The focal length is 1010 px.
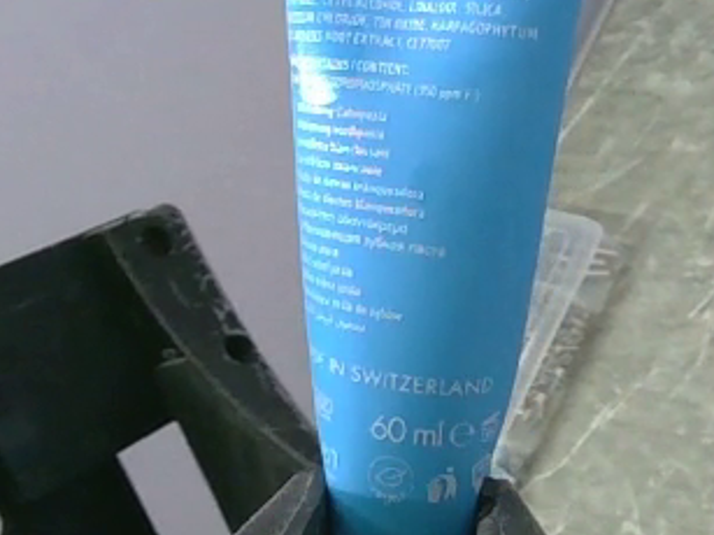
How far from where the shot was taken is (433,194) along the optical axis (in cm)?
11.8

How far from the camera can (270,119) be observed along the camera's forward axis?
0.751 meters

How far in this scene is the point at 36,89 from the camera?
0.679 metres

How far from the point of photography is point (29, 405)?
226 mm

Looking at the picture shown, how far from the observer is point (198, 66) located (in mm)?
722

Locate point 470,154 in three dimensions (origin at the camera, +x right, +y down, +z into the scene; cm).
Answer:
(1.3, -1.3, 11.6)

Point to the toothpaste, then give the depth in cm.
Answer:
(426,166), 11.7 cm

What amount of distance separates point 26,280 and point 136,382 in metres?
0.033

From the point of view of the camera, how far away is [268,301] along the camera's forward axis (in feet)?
2.549

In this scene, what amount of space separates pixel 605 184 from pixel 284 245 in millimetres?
242

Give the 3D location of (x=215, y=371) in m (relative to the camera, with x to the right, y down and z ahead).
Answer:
(-0.031, 0.023, 0.227)

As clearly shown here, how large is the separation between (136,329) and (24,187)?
0.479m

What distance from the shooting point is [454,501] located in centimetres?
13.0

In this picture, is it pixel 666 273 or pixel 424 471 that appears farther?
pixel 666 273

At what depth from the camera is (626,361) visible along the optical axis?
61.6 centimetres

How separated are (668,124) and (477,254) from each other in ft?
1.974

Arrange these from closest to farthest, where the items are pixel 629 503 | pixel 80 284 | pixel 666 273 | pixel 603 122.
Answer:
pixel 80 284 < pixel 629 503 < pixel 666 273 < pixel 603 122

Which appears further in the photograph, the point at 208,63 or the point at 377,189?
the point at 208,63
